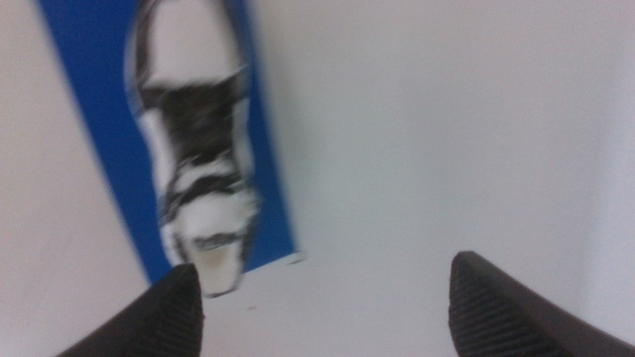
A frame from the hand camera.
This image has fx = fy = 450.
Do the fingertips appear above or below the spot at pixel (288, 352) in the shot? In the shot, the fingertips are above the spot at pixel (288, 352).
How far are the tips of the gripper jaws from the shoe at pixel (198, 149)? Something like 12.8 cm.
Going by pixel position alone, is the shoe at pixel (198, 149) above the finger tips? Yes.
